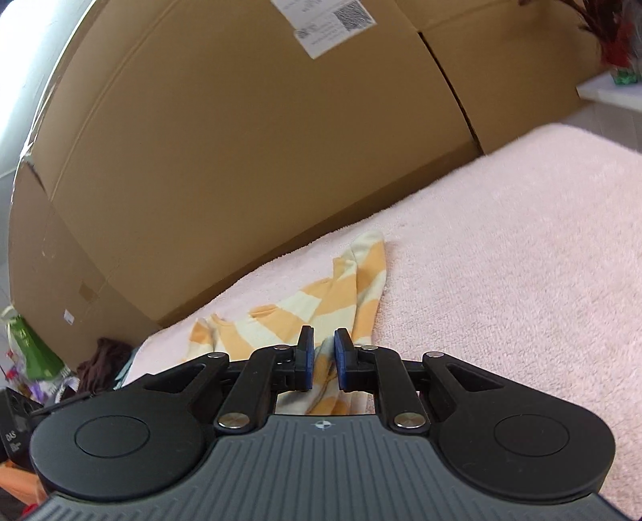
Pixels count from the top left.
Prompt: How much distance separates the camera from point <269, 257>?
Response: Approx. 0.392 meters

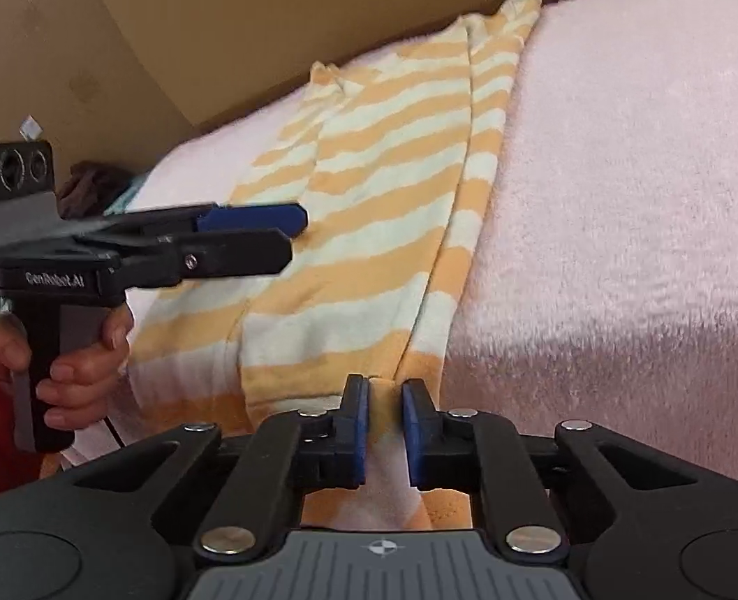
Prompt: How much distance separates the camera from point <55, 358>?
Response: Approx. 0.224 meters

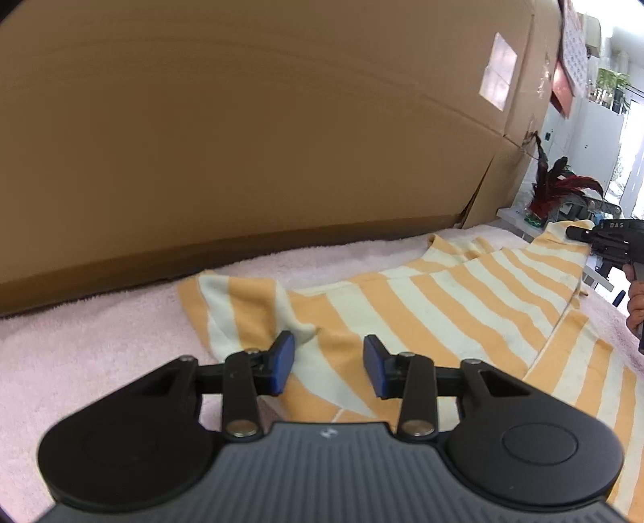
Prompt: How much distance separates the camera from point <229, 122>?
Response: Approx. 0.161 meters

